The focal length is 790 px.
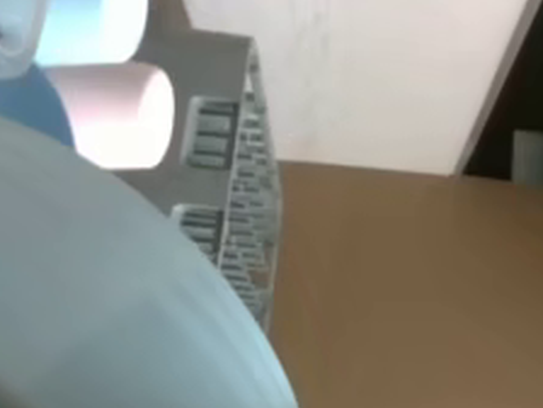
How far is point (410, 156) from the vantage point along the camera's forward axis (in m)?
1.20

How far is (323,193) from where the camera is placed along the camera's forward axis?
125.1cm

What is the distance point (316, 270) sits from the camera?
121.3 centimetres

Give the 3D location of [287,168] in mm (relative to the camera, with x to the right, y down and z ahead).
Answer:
(26, -56, 1267)

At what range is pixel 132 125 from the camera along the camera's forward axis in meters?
0.42

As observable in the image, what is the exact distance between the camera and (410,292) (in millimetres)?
1187

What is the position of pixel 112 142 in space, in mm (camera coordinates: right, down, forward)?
(-85, -33, 426)

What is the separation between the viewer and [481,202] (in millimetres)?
1220

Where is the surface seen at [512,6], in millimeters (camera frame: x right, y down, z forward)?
(248, -202, 800)

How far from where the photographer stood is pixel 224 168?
64.6cm

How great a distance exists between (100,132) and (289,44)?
0.51 meters

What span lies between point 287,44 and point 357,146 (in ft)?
1.03

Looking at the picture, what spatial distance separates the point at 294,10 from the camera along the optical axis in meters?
0.83

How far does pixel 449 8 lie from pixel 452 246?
483 millimetres

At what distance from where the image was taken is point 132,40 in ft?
1.24
